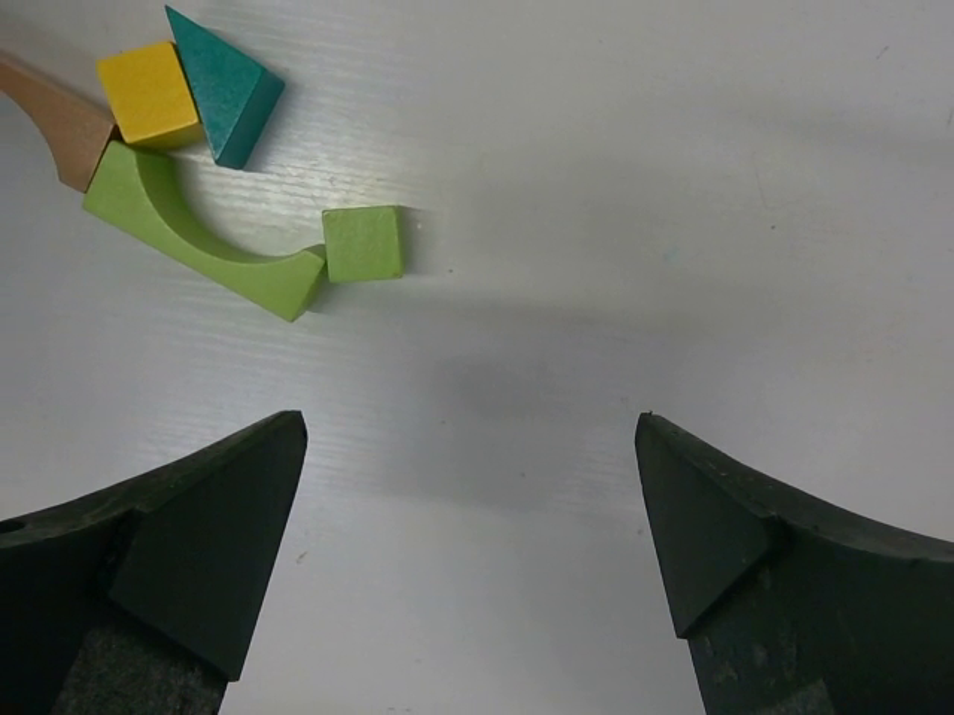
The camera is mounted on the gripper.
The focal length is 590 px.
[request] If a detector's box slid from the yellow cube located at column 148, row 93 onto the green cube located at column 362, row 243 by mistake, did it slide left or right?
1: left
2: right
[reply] 2: right
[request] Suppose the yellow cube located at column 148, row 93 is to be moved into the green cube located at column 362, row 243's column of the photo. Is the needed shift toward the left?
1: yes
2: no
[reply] 2: no
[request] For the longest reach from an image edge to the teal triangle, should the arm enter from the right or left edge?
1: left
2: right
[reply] 2: right
